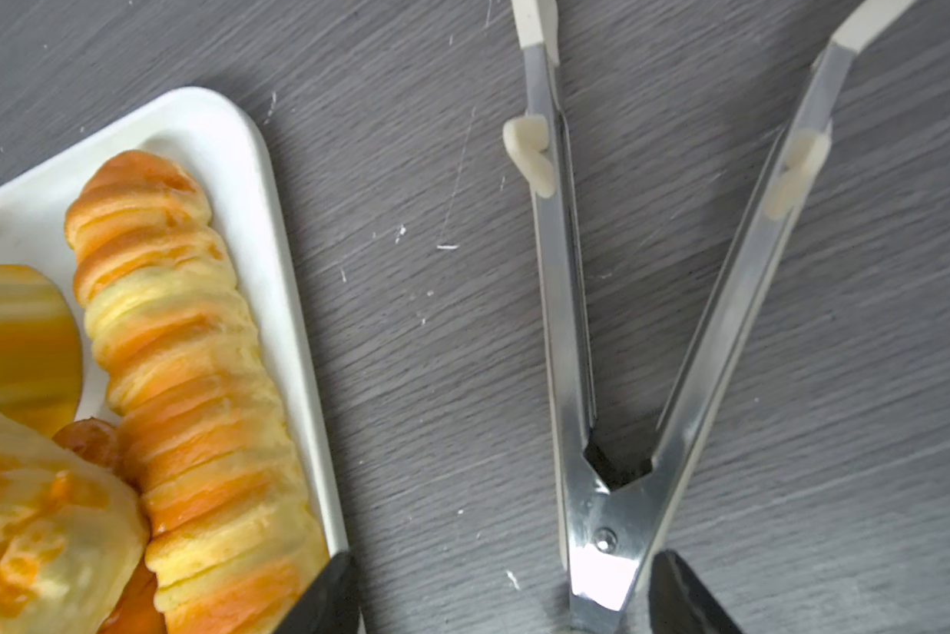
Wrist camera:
Query: sideways move needed to align with the white tray at pixel 195,128 (mm)? Format: JSON Use signs: + is right.
Result: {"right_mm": -116}
Query: The white tray at pixel 195,128: does the gripper go up or down in its camera picture to point straight at it? Format: JSON
Result: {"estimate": "up"}
Query: In the direction the gripper is pointing, how far off is the white tray at pixel 195,128 (mm)? Format: JSON
Result: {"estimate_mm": 141}
